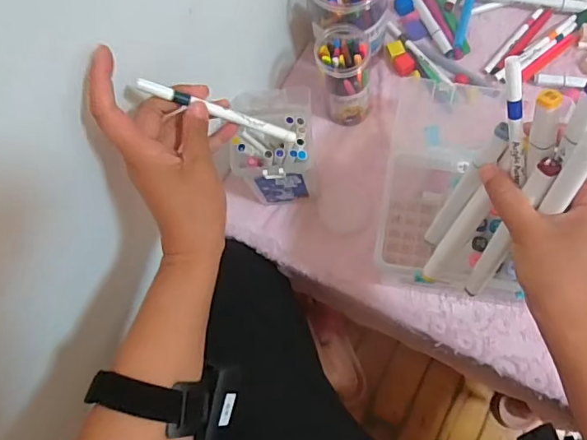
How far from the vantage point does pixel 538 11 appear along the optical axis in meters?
0.635

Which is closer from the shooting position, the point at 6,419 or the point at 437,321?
the point at 6,419

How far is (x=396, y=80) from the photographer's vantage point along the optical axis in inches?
25.05

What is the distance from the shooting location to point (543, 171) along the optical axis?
0.990ft

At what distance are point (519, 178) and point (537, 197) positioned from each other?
0.067 ft

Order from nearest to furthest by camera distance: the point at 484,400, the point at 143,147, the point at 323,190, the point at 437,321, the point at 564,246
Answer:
the point at 564,246
the point at 143,147
the point at 437,321
the point at 323,190
the point at 484,400

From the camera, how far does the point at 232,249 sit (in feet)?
2.046

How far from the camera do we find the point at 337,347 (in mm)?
953

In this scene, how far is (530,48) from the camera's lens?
24.23 inches

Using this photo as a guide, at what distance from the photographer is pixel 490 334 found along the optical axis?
0.545m

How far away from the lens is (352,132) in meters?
0.640

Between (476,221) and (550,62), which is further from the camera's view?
(550,62)

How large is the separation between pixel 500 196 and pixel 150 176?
0.248 meters

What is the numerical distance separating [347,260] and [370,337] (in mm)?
462

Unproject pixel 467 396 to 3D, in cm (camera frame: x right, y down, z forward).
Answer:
(35.2, 35.5, 96.8)

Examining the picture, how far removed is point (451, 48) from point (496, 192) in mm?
381

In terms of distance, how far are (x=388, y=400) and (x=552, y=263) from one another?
2.481 ft

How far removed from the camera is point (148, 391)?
366 mm

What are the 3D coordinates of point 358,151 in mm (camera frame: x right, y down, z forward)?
(87, -89, 634)

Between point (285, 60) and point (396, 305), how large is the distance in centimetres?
34.8

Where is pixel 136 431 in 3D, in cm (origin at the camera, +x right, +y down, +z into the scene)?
(-10.0, 13.7, 34.0)

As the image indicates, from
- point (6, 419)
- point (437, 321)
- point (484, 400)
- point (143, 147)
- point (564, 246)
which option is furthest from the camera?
point (484, 400)

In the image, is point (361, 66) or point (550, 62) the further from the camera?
point (550, 62)
